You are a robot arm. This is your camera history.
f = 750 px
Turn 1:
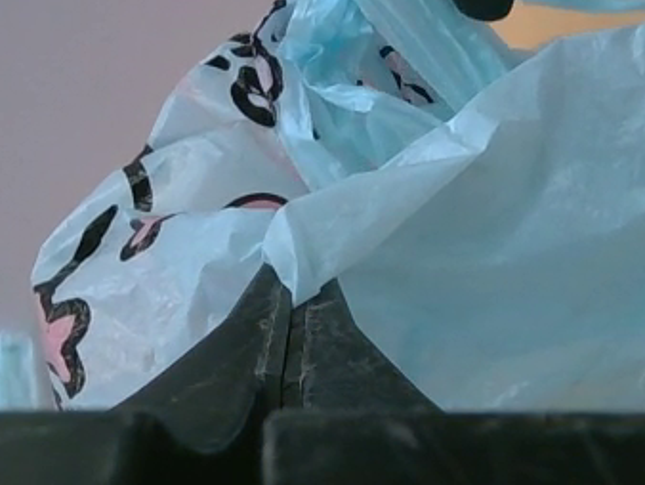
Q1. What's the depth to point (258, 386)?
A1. 8.6 centimetres

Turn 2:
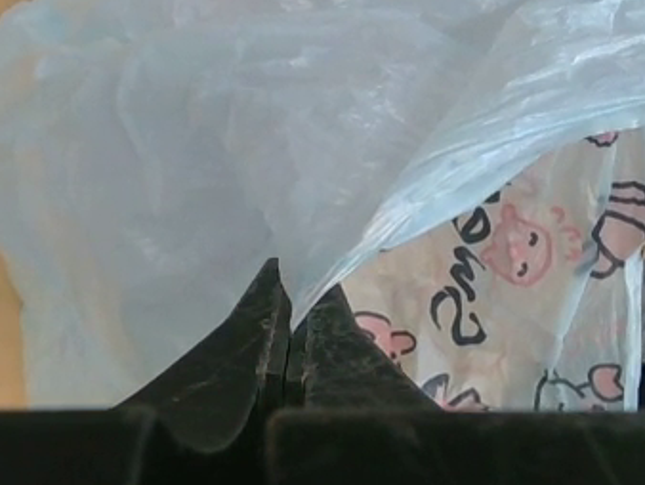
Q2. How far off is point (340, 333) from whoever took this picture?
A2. 10.4 centimetres

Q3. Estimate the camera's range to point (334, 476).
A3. 3.4 centimetres

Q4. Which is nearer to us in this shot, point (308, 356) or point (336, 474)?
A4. Point (336, 474)

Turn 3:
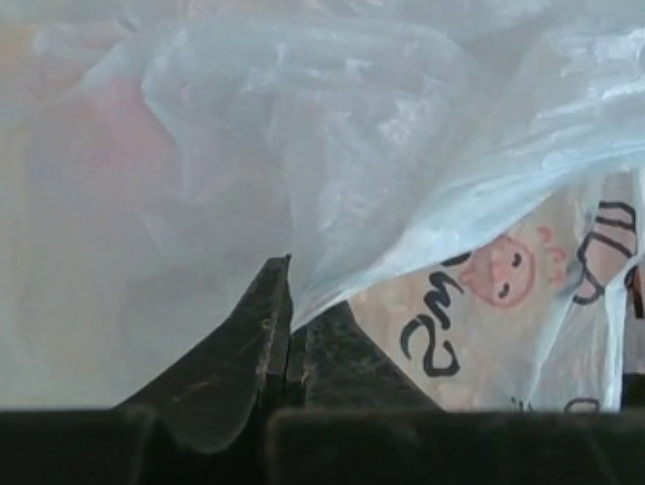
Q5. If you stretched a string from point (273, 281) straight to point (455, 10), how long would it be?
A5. 11.9 centimetres

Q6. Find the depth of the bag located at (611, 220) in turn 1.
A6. 15.8 centimetres

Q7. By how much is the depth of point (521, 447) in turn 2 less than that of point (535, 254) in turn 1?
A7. 12.2 centimetres

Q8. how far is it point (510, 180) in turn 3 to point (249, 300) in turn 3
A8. 7.3 centimetres

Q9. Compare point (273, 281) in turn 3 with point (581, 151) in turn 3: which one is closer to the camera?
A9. Point (273, 281) in turn 3

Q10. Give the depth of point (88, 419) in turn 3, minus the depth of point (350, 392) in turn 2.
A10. -4.9 centimetres

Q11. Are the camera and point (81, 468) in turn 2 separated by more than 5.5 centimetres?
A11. No

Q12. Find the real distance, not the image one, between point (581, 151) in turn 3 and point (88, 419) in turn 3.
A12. 14.9 centimetres

